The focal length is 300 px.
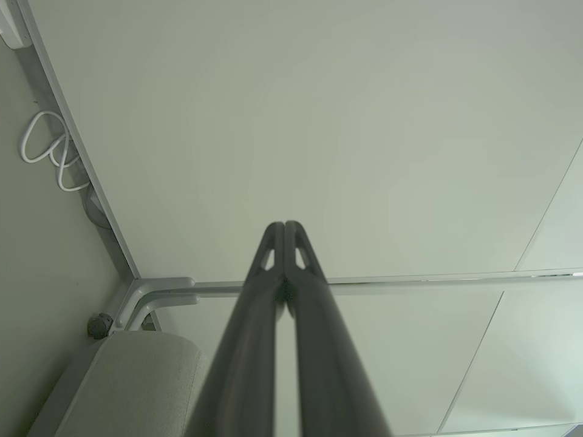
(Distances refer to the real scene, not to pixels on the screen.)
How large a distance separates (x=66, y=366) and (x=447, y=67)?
42.82 inches

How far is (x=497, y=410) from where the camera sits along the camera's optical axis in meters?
1.364

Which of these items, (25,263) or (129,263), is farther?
(129,263)

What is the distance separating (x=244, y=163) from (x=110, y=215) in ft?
1.299

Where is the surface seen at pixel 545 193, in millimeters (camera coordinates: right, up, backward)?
(672, 65, -759)

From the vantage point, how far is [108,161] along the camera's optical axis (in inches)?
27.34

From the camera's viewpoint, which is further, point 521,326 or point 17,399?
point 521,326

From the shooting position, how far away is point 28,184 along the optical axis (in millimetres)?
608

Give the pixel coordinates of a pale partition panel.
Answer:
(329, 121)

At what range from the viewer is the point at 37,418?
55.1cm

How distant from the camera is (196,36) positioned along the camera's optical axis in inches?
21.67

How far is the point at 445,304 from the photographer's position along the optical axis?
946 mm

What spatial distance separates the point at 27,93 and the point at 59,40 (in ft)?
0.485

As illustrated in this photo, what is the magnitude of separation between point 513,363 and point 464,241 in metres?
0.685

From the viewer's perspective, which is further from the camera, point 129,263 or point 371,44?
point 129,263

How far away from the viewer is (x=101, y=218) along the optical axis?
2.738ft

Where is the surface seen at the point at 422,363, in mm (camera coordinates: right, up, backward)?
(500, -555, -1133)

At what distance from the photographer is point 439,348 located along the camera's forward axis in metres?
1.077
